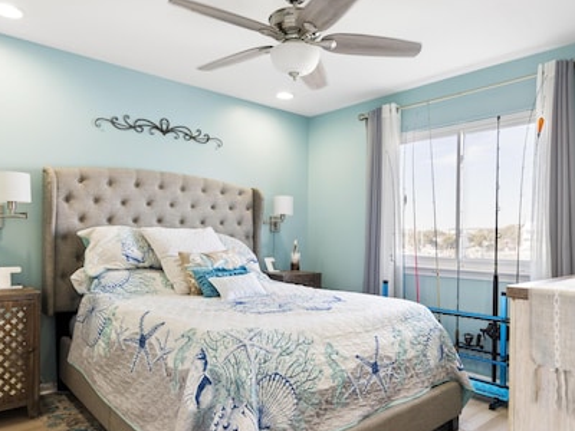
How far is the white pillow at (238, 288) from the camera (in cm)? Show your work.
Edge pixels: (209, 280), (267, 292)
True size ≈ 37.5 cm
Apparent size = √((267 - 209)² + (292 - 280)²) = 59 px
Focal length ≈ 430 px
Distance = focal length × true size / apparent size = 430 × 37.5 / 59 = 273.3 cm
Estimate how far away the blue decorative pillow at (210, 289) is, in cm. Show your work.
Edge pixels: (192, 274), (249, 270)
True size ≈ 36.8 cm
Apparent size = √((249 - 192)² + (274 - 270)²) = 57 px
Distance = focal length × true size / apparent size = 430 × 36.8 / 57 = 277.6 cm
